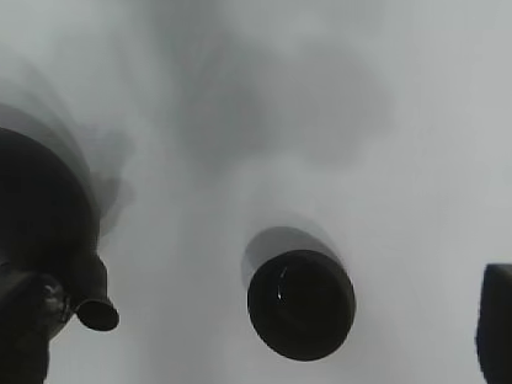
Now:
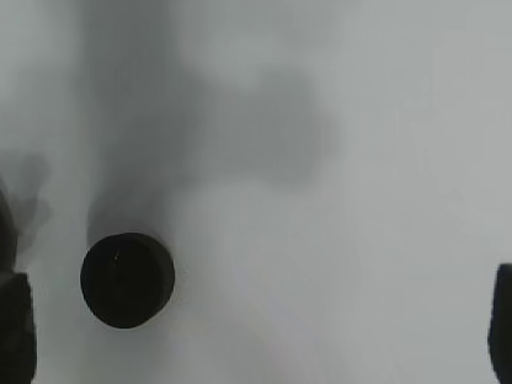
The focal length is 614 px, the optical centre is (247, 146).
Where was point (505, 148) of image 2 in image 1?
out of view
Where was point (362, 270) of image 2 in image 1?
hidden
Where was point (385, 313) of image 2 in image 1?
out of view
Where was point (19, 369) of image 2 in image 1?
on the gripper
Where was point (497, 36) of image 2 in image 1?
out of view
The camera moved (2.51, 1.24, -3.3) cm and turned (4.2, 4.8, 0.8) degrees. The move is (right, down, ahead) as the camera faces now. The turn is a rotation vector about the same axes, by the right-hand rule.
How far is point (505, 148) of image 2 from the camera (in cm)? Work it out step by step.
In image 1: out of view, so can't triangulate
Depth ≈ 29.9 cm
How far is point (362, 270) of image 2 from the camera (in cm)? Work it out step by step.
In image 1: hidden, so can't triangulate
Depth ≈ 31.3 cm
